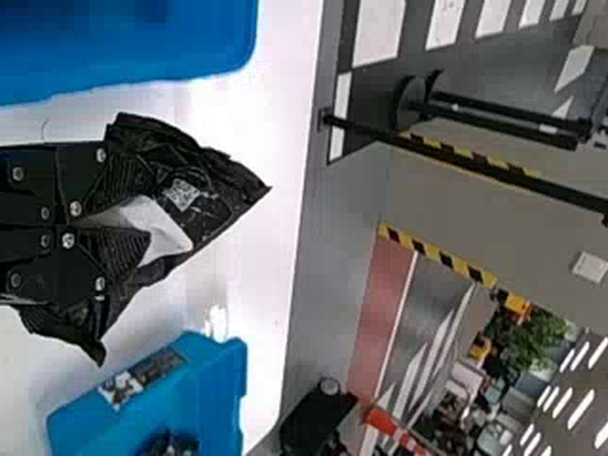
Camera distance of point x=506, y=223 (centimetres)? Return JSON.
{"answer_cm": 229}
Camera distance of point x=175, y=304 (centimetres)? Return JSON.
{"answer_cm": 48}
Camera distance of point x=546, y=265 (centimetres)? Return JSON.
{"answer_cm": 224}
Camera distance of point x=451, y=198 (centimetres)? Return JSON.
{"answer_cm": 244}
